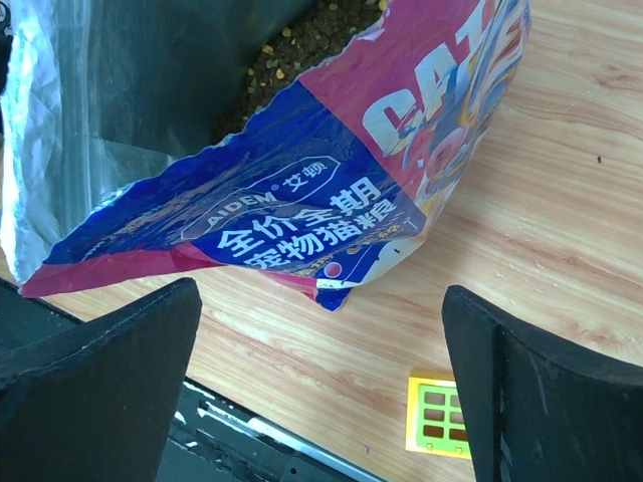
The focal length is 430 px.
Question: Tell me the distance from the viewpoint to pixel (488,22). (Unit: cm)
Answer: Roughly 16 cm

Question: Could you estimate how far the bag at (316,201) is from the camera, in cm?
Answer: Roughly 18 cm

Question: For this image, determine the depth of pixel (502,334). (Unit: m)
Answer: Roughly 0.09 m

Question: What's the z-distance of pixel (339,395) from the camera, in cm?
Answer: Roughly 42 cm

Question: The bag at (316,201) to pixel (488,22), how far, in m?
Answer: Roughly 0.09 m

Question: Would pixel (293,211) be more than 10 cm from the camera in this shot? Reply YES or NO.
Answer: YES

